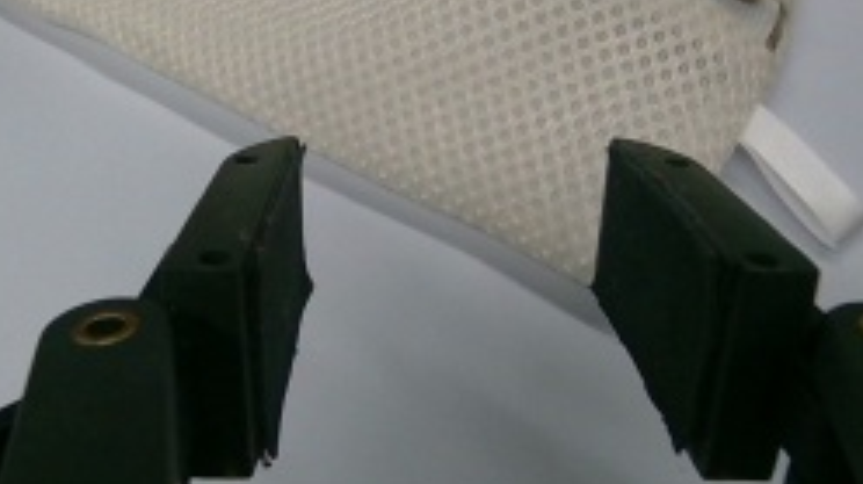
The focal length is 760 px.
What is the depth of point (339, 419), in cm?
15.2
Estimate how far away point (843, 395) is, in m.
0.06
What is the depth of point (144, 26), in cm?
18.9
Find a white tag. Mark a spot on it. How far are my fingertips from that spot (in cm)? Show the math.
Where the fingertips would meet: at (448, 214), depth ≈ 11.2 cm
White tag: at (802, 179), depth ≈ 16.3 cm
Forward = object depth − fingertip depth = 16.3 − 11.2 = 5.1 cm
Right of the fingertips ≈ 8.1 cm
Down from the fingertips ≈ -0.4 cm
Total distance = √(forward² + right² + down²) = √(5.1² + 8.1² + (-0.4)²) = 9.6 cm
